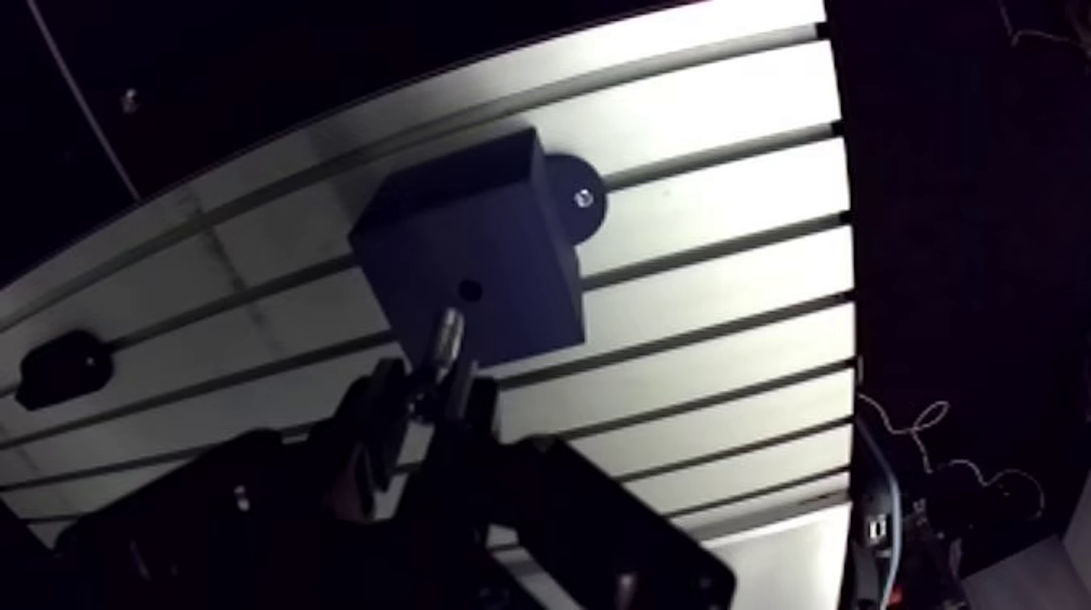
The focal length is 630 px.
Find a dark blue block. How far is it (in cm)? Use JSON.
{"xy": [460, 240], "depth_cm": 23.0}
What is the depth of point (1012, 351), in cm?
154.8
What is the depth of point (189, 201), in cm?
29.2
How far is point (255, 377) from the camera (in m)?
0.361
